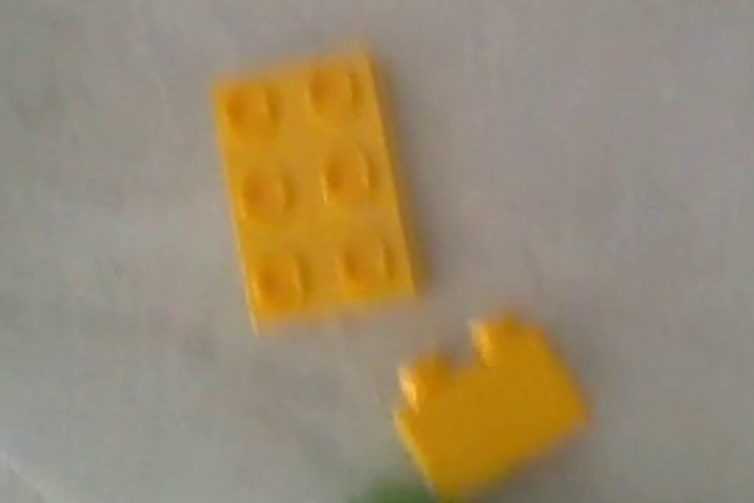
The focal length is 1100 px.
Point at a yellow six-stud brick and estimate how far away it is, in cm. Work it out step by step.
Pixel: (319, 188)
Endpoints: (286, 69), (343, 314)
Apparent size = √((343 − 286)² + (314 − 69)²) = 252 px
Physical size ≈ 4.7 cm
Depth = focal length × physical size / apparent size = 1100 × 4.7 / 252 = 20.5 cm
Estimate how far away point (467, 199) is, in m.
0.217
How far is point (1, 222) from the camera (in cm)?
23.5
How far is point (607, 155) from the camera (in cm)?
21.3
